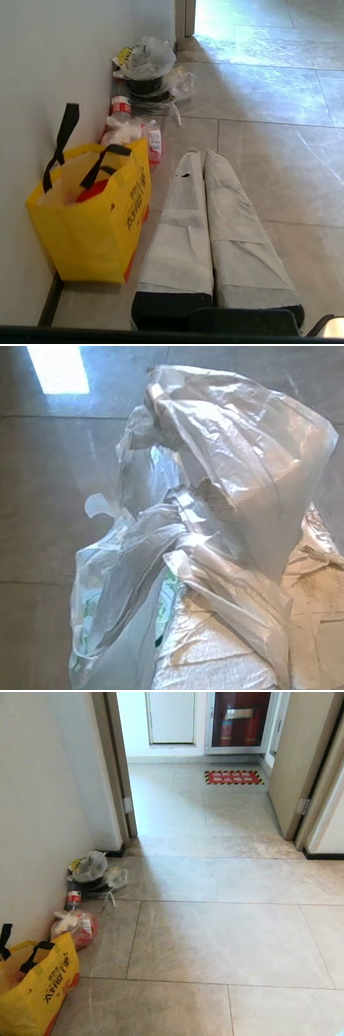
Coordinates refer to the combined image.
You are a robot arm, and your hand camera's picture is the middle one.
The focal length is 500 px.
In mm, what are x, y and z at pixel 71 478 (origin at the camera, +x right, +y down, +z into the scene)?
(-195, -77, 997)

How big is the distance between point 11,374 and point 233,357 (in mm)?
536

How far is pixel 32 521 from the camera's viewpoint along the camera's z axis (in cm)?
94.2

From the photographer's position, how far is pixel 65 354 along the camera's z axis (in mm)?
1258

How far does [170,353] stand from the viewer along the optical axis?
4.043 feet

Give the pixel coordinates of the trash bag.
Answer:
(209, 479)

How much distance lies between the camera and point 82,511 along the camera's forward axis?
0.95 metres

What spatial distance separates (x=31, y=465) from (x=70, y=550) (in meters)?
0.24

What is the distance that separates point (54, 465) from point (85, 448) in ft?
0.24

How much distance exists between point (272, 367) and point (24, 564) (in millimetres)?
713

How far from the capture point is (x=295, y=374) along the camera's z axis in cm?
114.2

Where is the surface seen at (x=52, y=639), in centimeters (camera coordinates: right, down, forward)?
(-18.3, 18.7, 79.3)

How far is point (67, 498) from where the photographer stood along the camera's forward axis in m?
0.97

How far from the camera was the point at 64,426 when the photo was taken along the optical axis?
1.09 m

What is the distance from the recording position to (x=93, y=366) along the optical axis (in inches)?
48.10
